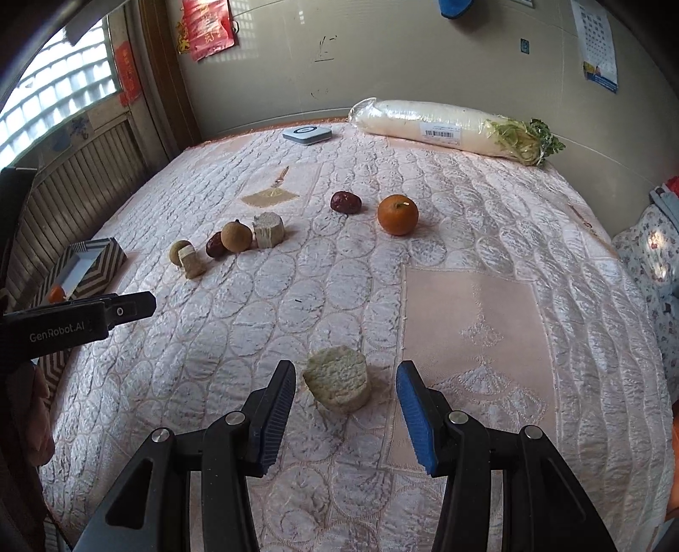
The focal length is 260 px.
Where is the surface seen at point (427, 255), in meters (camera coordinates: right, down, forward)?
(0.065, -0.035, 0.188)

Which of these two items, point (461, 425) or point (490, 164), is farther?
point (490, 164)

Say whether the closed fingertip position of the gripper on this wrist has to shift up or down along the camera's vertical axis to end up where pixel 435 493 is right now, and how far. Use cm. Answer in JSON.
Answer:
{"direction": "down", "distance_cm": 5.4}

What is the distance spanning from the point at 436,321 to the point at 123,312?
20.0 centimetres

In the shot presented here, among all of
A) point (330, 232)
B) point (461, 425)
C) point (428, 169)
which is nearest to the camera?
point (461, 425)

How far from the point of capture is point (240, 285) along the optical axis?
0.190 meters

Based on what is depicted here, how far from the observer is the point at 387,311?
160 millimetres

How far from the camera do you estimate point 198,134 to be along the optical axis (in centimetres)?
65.7

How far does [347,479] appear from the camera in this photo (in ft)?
0.342

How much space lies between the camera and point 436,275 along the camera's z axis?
0.572ft

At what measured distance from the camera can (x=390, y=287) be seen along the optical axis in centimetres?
17.2

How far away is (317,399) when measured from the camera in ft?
0.381

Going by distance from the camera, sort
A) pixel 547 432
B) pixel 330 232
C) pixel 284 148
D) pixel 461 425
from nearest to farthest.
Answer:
pixel 461 425, pixel 547 432, pixel 330 232, pixel 284 148

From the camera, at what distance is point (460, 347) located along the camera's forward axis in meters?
0.139

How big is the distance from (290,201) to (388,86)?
569 mm

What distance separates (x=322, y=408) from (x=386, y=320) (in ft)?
0.212

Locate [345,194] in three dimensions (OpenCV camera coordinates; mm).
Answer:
(4, -98, 223)

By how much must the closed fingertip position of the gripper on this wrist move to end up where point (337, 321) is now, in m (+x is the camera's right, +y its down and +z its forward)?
(-0.003, -0.024, 0.031)

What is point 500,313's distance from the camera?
14.8cm

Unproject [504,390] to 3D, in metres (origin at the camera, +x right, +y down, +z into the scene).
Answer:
(0.090, 0.049, 0.118)

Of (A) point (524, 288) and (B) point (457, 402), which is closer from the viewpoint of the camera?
(B) point (457, 402)

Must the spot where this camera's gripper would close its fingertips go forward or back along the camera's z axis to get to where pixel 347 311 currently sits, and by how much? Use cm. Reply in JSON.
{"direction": "forward", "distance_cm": 3.5}

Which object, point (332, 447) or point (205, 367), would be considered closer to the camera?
point (332, 447)

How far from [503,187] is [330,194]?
203 mm

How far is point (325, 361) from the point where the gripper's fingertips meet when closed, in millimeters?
12

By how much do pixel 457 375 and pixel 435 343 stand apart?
0.023m

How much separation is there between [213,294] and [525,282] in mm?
240
